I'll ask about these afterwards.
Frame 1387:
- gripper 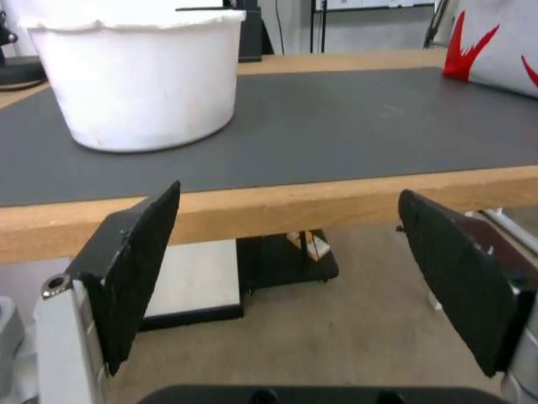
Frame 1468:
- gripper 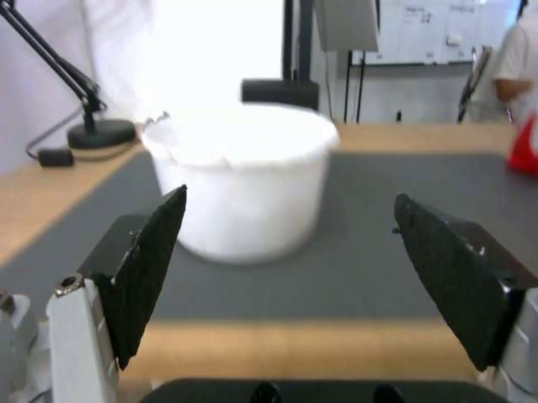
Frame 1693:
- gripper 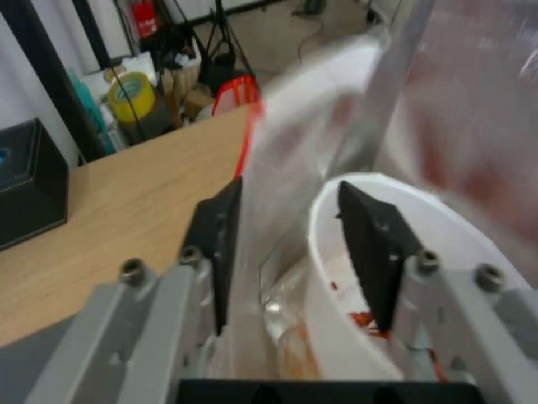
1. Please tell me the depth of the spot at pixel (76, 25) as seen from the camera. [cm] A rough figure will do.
99 centimetres
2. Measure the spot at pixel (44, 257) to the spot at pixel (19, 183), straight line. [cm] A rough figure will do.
10 centimetres
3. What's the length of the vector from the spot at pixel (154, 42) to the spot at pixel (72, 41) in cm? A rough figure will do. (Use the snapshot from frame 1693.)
119 centimetres
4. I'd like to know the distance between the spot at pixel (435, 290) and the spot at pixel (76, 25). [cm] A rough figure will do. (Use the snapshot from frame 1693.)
130 centimetres
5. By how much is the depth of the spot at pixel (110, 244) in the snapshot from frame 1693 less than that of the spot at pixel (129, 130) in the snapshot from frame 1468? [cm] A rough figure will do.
20 centimetres
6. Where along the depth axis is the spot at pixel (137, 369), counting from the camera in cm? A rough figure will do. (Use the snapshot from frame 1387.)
106 centimetres
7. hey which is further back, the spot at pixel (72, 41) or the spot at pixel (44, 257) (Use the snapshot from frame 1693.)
The spot at pixel (72, 41)
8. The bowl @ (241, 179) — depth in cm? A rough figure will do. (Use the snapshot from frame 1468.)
25 centimetres
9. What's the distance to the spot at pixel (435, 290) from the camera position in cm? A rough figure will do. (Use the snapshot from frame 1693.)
7 centimetres
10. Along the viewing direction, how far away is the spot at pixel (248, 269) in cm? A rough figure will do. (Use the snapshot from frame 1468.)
29 centimetres
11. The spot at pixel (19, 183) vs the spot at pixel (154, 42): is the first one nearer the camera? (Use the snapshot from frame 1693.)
Yes
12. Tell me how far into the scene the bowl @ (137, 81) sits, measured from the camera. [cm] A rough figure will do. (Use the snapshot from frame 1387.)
25 centimetres
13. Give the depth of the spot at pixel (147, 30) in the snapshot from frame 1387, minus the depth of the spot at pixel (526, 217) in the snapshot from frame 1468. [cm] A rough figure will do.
-15 centimetres
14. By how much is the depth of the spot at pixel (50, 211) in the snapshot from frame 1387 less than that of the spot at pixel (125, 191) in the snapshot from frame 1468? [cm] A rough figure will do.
22 centimetres
